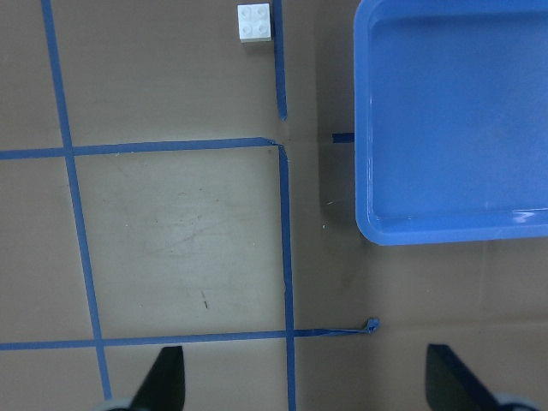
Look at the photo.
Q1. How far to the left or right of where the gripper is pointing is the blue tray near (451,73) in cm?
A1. 16.0 right

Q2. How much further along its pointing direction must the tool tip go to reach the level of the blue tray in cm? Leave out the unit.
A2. 24.7

